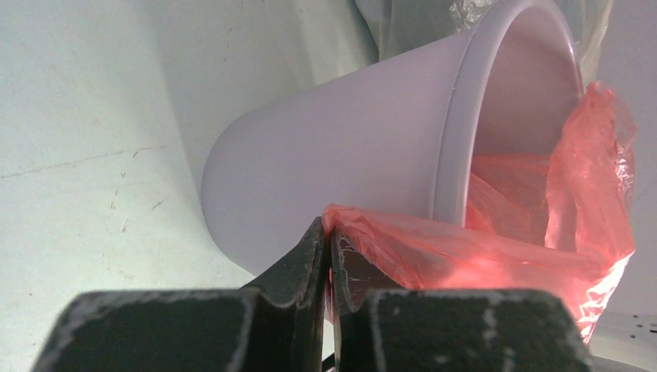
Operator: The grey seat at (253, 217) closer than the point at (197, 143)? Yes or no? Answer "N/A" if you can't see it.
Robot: N/A
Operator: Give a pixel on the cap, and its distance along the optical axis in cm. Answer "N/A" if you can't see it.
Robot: N/A
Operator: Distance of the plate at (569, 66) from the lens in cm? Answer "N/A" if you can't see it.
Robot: N/A
Operator: Work out whether the point at (96, 139) or the point at (338, 122) is the more distant one.
Robot: the point at (96, 139)
Operator: Is the point at (187, 49) located more distant from the camera compared to the bin at (349, 147)? Yes or no? Answer "N/A" if you can't see it.
Robot: yes
